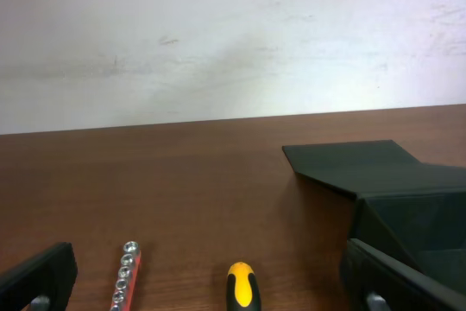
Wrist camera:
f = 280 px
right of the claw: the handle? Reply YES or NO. YES
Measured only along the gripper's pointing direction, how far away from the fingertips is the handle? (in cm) 9.1 cm
